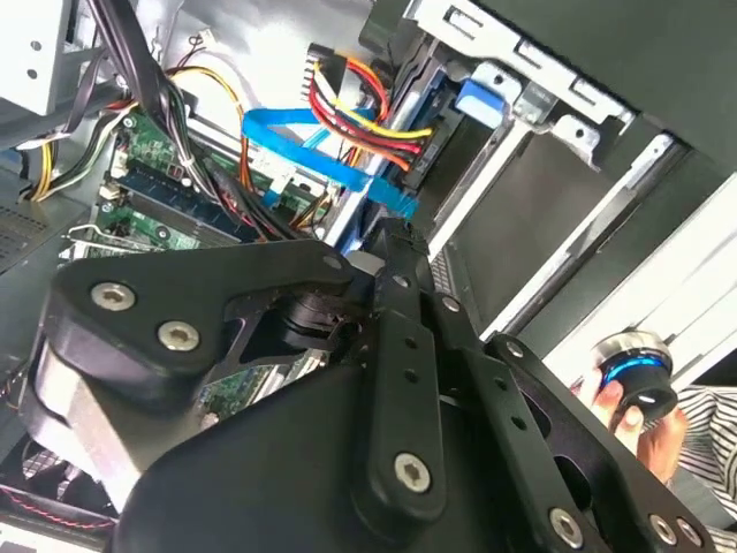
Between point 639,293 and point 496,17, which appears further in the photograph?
point 639,293

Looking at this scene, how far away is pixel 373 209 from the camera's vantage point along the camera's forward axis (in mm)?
191

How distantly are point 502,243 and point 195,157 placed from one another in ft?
0.60

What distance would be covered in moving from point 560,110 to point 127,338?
0.512 ft

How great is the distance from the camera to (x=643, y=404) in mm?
383

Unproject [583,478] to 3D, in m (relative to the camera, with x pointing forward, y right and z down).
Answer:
(0.096, 0.046, 0.043)

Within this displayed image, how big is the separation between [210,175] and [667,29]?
0.23 meters

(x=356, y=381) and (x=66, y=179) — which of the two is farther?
(x=66, y=179)

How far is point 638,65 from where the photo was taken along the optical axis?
13.6 centimetres

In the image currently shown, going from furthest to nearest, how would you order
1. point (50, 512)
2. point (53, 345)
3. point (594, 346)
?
point (594, 346), point (50, 512), point (53, 345)

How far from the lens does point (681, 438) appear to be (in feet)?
1.35

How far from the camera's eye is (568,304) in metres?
0.18

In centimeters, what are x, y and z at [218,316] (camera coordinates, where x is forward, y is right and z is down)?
(7.8, -2.5, 0.7)

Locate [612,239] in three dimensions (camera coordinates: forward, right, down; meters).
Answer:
(0.166, 0.090, -0.013)

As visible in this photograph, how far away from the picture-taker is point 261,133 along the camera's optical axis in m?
0.18

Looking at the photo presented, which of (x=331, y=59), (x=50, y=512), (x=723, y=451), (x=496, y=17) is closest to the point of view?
(x=496, y=17)

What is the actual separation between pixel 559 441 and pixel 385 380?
0.05 meters

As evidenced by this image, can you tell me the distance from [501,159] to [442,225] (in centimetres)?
3.4

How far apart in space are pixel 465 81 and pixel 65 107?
204 mm

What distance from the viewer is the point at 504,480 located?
72 mm

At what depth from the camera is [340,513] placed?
6.0 cm

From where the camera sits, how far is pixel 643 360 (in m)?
0.39

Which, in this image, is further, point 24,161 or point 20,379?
point 20,379
